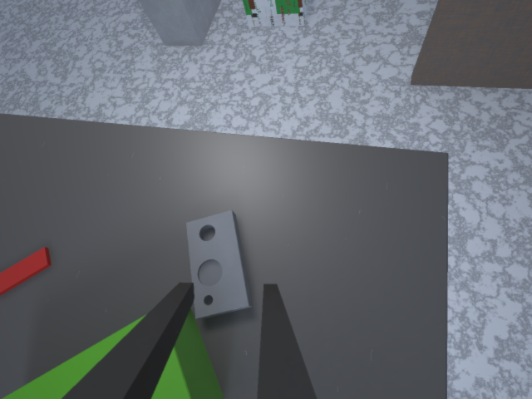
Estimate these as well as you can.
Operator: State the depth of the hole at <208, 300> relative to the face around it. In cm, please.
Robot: 0.9
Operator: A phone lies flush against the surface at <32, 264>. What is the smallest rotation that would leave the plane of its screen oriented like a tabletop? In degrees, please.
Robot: 0
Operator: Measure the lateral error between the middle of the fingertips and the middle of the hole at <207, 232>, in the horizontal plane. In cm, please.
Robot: 10.4
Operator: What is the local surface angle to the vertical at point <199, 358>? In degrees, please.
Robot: 0
